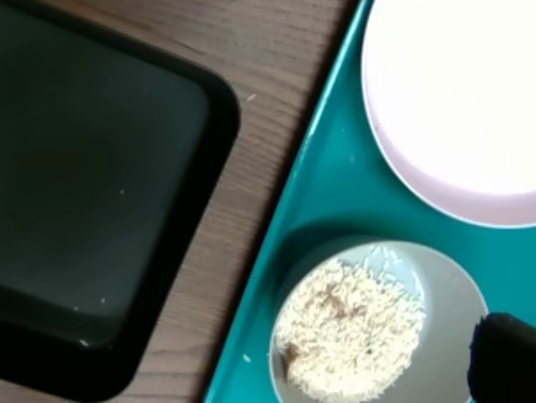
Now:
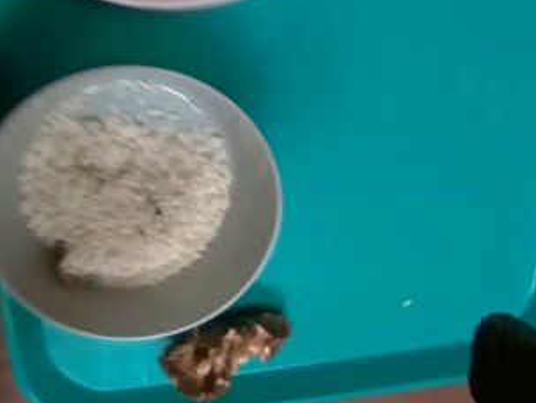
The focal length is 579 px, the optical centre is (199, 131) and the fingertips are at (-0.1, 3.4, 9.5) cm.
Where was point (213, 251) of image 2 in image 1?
[387, 397]
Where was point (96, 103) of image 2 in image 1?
[358, 255]
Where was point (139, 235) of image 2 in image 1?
[353, 364]
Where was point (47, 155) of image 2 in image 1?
[312, 278]
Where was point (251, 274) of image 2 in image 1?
out of view
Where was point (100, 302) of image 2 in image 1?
out of view
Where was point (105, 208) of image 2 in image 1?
[338, 335]
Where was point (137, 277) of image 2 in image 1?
[332, 396]
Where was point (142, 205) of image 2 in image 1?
[363, 342]
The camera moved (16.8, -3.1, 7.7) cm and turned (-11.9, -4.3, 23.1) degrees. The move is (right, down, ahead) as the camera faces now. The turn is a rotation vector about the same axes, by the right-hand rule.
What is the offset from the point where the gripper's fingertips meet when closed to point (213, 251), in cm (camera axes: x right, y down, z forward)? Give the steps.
Same point in image 1: (387, 397)
Lens distortion: small
Corrected for the turn = (387, 397) rotated by (11.9, 4.3, -23.1) degrees = (488, 173)
Shift in x = 488 − 213 = 275 px
Pixels from centre = 488 − 199 = 289 px
Depth = (focal length × move right − pixels from centre × move ahead) / shift = (579 × 16.8 − 289 × 7.7) / 275 = (9727.2 − 2225.3) / 275 = 7501.9 / 275 = 27.3 cm
Right of the camera = (x − centre x) × depth / focal length = (213 − 199) × 27.3 / 579 = 0.7 cm
Down from the camera = (y − centre y) × depth / focal length = (251 − 131) × 27.3 / 579 = 5.7 cm
From the fingertips = (right, down, depth) − fingertips = (0.7, 5.7, 27.3) − (-0.1, 3.4, 9.5) = (0.8, 2.3, 17.8) cm
Between the fingers? no
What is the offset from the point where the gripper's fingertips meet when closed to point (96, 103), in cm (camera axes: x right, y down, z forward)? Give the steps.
Same point in image 1: (358, 255)
Lens distortion: small
Corrected for the turn = (358, 255) rotated by (11.9, 4.3, -23.1) degrees = (416, 56)
Shift in x = 416 − 96 = 320 px
Pixels from centre = 416 − 199 = 217 px
Depth = (focal length × move right − pixels from centre × move ahead) / shift = (579 × 16.8 − 217 × 7.7) / 320 = (9727.2 − 1670.9) / 320 = 8056.3 / 320 = 25.2 cm
Right of the camera = (x − centre x) × depth / focal length = (96 − 199) × 25.2 / 579 = -4.5 cm
Down from the camera = (y − centre y) × depth / focal length = (103 − 131) × 25.2 / 579 = -1.2 cm
From the fingertips = (right, down, depth) − fingertips = (-4.5, -1.2, 25.2) − (-0.1, 3.4, 9.5) = (-4.4, -4.6, 15.7) cm
Between the fingers? no
